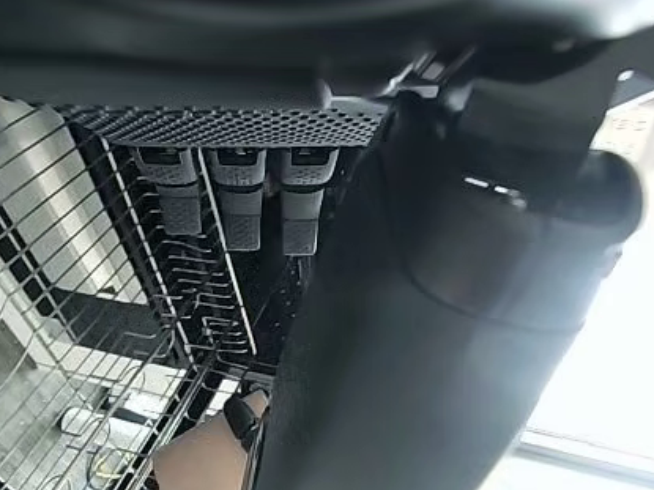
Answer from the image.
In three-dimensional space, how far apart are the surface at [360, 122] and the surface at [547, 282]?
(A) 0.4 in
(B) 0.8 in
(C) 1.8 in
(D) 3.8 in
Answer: C
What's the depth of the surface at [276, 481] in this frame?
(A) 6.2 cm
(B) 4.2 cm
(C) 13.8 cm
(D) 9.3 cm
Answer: D
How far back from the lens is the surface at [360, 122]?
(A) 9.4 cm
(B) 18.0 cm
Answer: A
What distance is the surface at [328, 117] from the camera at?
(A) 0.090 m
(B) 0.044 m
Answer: A
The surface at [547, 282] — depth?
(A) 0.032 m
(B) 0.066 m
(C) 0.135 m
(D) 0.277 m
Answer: B
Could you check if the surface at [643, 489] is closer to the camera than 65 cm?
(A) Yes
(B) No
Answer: B
